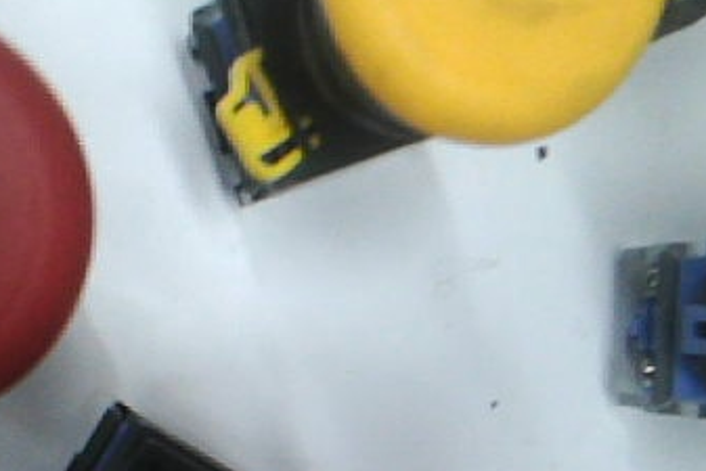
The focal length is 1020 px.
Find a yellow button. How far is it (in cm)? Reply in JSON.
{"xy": [489, 28], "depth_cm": 10.4}
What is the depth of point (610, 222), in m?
0.192
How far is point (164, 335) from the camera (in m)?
0.173
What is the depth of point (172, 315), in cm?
17.3
